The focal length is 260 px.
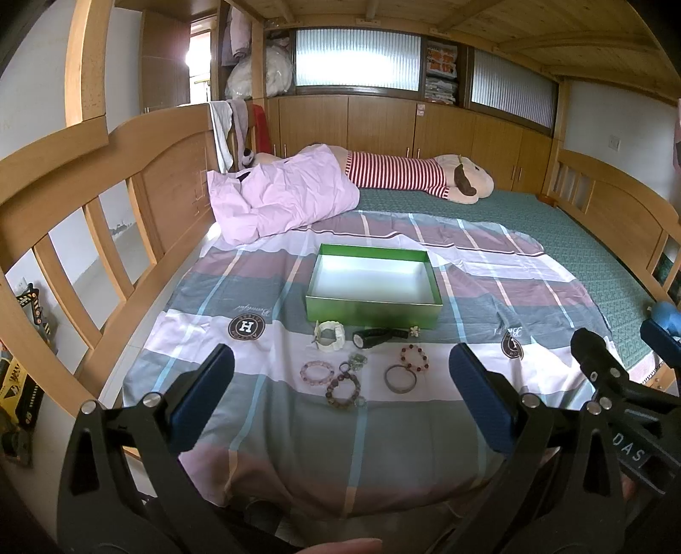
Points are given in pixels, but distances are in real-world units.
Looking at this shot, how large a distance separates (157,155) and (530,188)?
2049 mm

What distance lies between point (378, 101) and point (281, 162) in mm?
711

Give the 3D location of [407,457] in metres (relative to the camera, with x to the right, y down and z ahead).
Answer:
(0.101, 0.283, 0.315)

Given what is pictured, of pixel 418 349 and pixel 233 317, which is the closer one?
pixel 418 349

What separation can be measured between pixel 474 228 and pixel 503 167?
856 millimetres

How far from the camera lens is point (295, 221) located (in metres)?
0.844

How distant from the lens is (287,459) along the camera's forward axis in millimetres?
309

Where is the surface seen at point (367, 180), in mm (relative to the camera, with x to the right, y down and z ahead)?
(133, -438, 1226)

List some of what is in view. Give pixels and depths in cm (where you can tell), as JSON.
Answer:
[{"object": "small pale trinket", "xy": [413, 330], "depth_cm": 51.6}, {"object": "red bead bracelet", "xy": [413, 357]}, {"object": "grey bangle", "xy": [400, 378]}, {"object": "pink pillow", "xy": [281, 198], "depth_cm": 83.7}, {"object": "black watch", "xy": [370, 338], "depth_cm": 50.1}, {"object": "pink bead bracelet", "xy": [315, 372]}]

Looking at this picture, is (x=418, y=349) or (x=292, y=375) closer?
(x=292, y=375)

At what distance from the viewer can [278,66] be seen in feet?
3.472

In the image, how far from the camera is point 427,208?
107.3 cm

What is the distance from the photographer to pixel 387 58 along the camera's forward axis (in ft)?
3.618

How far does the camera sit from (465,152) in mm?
1342

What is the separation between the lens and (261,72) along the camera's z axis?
40.89 inches

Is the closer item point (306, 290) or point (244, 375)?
point (244, 375)

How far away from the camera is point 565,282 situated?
25.54 inches

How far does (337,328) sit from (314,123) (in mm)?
1224
